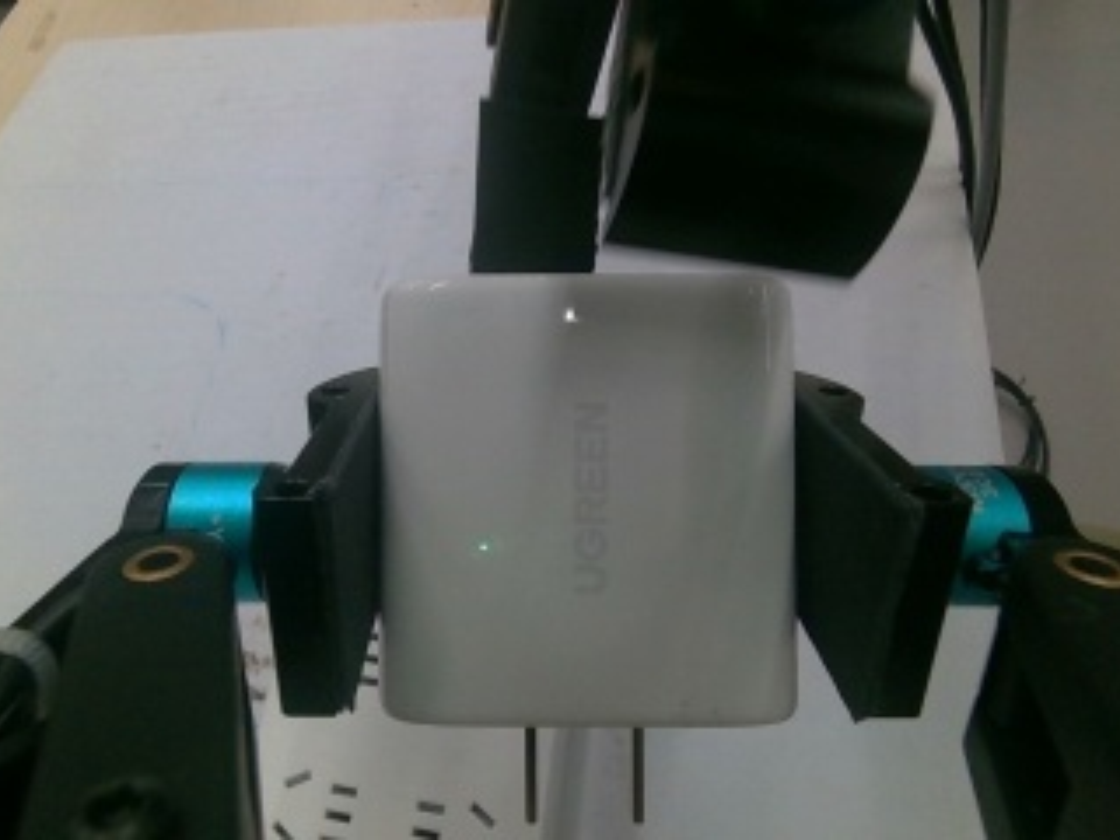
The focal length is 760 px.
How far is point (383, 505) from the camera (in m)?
0.091
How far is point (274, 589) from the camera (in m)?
0.076
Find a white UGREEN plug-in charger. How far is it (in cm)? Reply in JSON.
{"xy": [586, 390], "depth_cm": 8.8}
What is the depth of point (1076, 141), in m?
1.160
